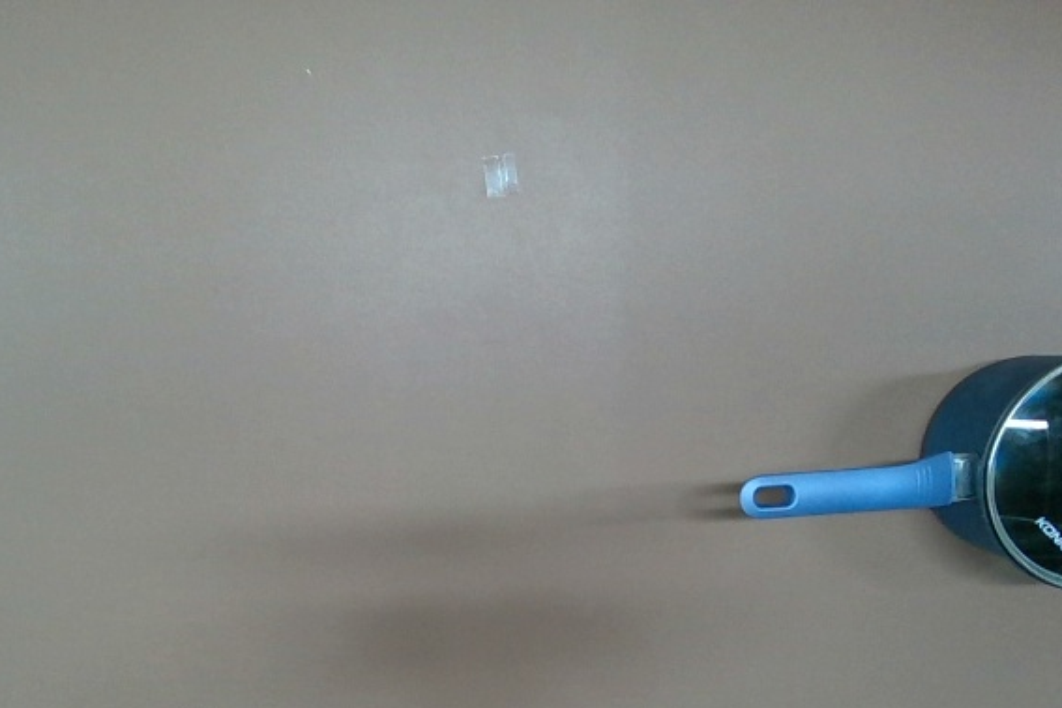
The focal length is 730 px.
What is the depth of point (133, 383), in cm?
56.7
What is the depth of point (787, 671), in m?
0.599
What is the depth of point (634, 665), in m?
0.599
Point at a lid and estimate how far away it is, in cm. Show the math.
Pixel: (1031, 459)
Endpoints: (1031, 388), (1031, 572)
Apparent span = 572 - 388 = 184 px
True span ≈ 12.9 cm
Distance = focal length × true span / apparent span = 730 × 12.9 / 184 = 51.2 cm
